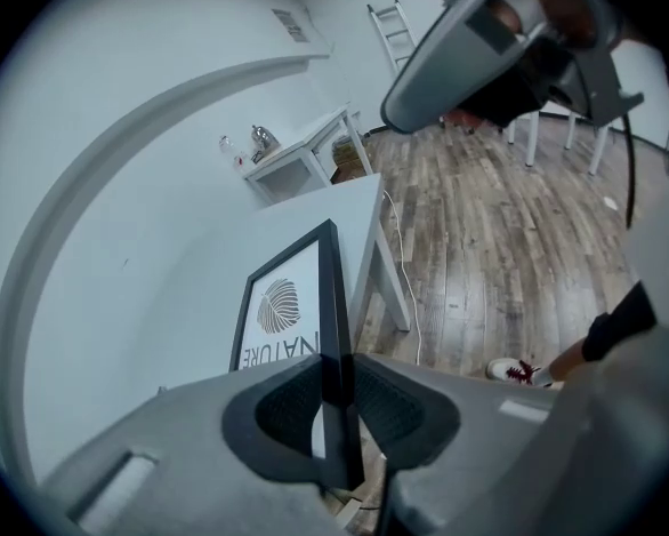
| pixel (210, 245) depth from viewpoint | 48.9 centimetres. |
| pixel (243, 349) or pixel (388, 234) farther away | Pixel (388, 234). |
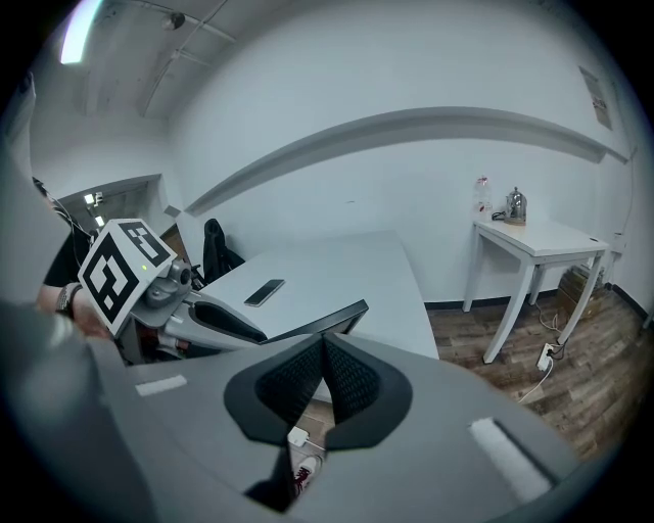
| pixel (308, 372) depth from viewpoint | 7.9 centimetres. |
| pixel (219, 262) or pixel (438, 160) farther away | Pixel (219, 262). |
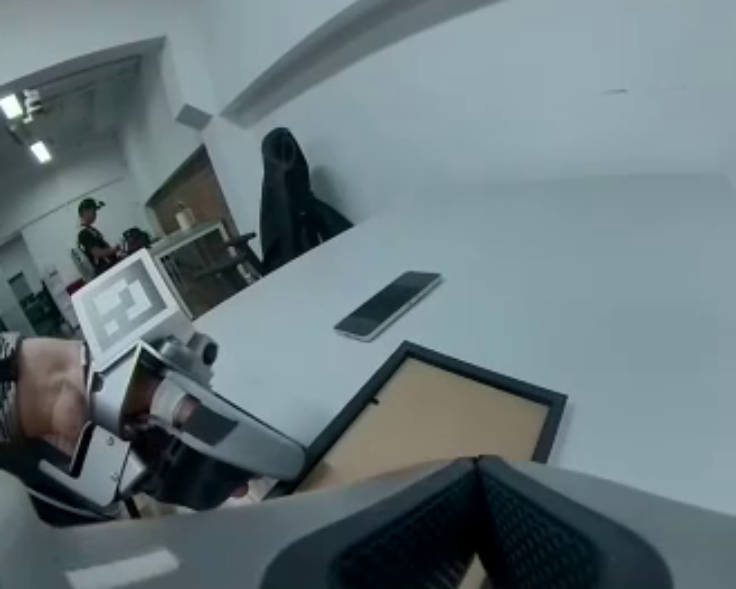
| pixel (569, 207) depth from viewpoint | 58.6 centimetres. |
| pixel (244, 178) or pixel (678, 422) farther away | Pixel (244, 178). |
